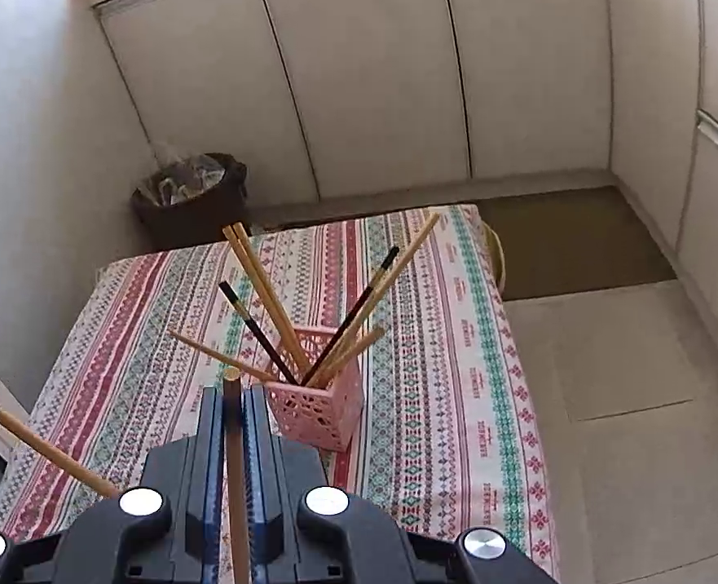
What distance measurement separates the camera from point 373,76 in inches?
42.24

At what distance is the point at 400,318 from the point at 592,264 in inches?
26.84

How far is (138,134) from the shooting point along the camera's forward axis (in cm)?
110.7

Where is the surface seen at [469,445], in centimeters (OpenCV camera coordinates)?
(10.9, 14.2, 45.4)

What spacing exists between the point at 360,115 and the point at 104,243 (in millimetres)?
650

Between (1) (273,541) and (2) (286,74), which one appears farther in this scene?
(2) (286,74)

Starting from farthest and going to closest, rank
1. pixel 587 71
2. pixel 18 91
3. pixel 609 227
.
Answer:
pixel 609 227, pixel 587 71, pixel 18 91

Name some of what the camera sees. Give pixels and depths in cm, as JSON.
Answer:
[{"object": "table", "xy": [447, 395], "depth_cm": 50.7}]

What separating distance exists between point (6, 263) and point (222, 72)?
0.669 m

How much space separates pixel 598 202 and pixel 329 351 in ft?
3.492

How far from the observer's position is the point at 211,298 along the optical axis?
67.3cm

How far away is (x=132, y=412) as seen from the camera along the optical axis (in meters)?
0.534

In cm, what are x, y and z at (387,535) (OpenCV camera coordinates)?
(0.6, 3.8, 7.3)

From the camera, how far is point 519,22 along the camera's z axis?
978mm

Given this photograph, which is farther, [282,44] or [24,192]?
[282,44]

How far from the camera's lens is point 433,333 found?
22.56 inches

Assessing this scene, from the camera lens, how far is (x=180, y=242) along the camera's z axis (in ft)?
3.410

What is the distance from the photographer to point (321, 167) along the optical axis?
122.8 centimetres
